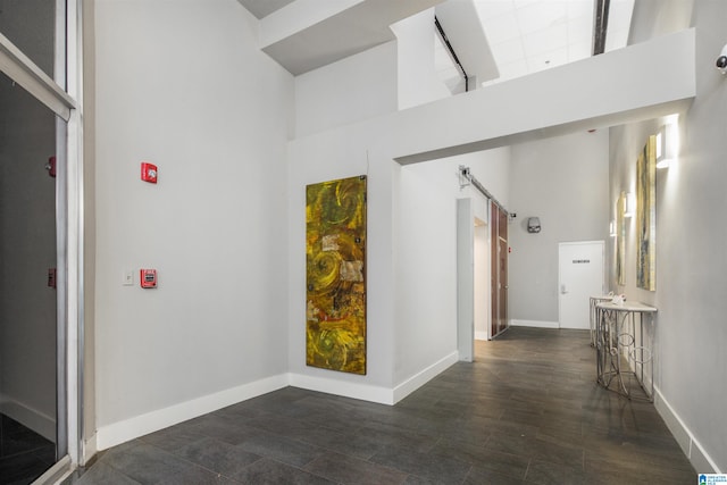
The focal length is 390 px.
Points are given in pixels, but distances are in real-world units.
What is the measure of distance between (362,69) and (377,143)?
93cm

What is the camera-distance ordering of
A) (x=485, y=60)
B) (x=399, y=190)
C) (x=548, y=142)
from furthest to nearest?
(x=548, y=142)
(x=485, y=60)
(x=399, y=190)

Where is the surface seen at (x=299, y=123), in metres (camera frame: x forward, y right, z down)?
(4.55, -0.76, -1.41)

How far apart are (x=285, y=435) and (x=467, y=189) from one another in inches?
181

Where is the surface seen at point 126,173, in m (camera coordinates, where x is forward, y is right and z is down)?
(2.93, -1.80, -0.53)

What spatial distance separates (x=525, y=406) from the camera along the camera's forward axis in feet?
11.9

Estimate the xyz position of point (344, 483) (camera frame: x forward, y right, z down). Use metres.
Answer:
(2.27, -0.11, 1.42)

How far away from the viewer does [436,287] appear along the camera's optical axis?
4.91 m

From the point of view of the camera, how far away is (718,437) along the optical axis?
2.13m

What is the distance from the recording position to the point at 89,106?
2668 millimetres

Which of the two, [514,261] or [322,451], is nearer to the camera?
[322,451]

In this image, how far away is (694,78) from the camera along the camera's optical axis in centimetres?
241

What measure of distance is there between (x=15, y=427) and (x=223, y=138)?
2626 millimetres

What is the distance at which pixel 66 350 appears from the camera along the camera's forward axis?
2.47 meters

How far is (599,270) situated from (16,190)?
9.76 meters

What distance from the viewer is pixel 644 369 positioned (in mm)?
4121

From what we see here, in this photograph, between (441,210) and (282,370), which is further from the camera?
(441,210)

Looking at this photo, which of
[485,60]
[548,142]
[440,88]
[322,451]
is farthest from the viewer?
[548,142]

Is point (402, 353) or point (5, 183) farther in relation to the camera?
point (402, 353)

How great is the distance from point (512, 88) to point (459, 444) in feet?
8.94

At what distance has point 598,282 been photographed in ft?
28.7

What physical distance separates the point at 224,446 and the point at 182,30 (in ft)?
11.2

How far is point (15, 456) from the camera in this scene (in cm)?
213
